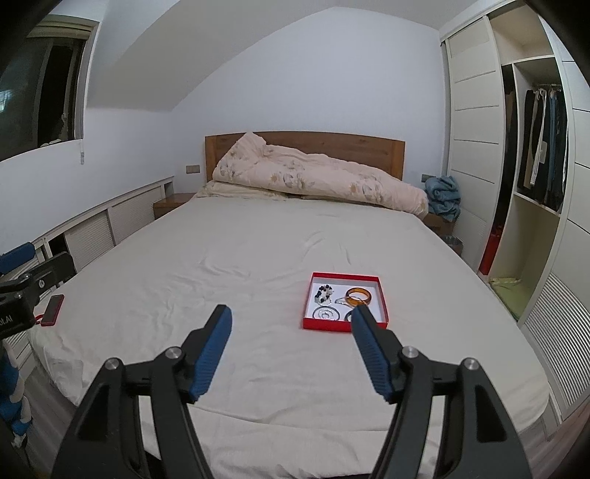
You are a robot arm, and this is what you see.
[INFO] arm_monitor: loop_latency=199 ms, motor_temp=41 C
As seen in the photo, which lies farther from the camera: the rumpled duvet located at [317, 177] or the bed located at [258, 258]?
The rumpled duvet.

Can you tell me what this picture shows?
It shows a bedroom with a large bed, on which a shallow box of bangle-like rings sits in front of my two gripper fingers.

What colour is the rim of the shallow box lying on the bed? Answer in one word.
Red

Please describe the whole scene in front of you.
I'm facing a large bed with a pale sheet, a wooden headboard and a folded floral quilt at the far end. An open box holding ring-shaped items lies on the bed, and a dark phone-like object is near its left edge. There is a window on the left wall, and a white wardrobe with hanging clothes stands open on the right.

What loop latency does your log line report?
The log line reports a loop latency of 199 ms.

